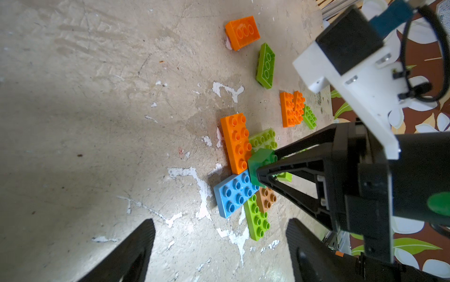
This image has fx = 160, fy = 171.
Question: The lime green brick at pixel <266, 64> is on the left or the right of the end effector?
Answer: From what I can see, right.

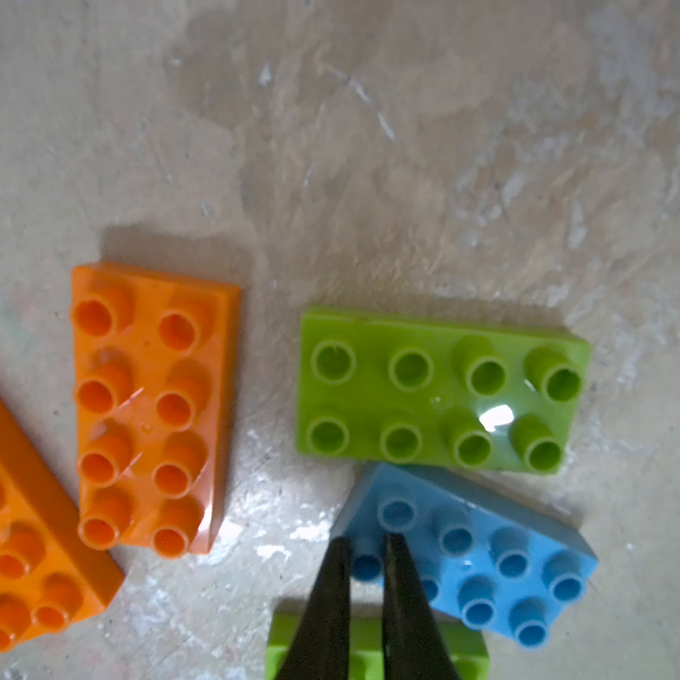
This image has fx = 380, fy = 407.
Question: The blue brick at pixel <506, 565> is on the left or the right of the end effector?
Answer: From what I can see, right.

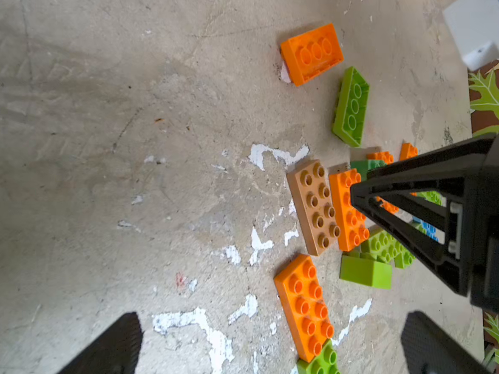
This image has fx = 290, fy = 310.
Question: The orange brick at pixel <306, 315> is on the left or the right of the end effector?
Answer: From what I can see, right.

